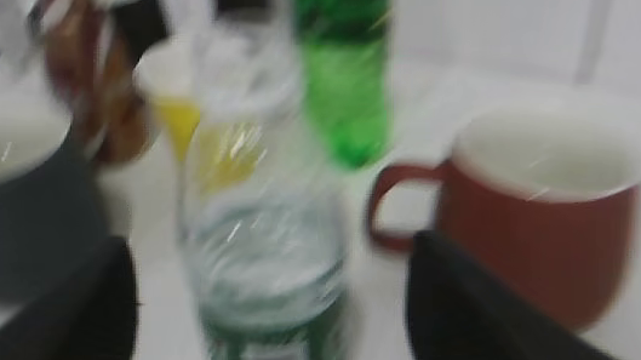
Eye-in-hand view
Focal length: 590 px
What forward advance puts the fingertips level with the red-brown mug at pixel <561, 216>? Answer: About 77 mm along the axis.
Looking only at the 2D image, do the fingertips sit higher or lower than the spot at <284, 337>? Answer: The fingertips are higher in the 2D image.
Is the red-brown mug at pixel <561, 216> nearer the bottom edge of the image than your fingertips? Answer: No.
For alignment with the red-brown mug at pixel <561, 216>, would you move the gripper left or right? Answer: Looks like right.
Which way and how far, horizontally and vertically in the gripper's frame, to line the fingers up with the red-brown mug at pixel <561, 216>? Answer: It's 100 mm right and 30 mm down in the gripper's frame.
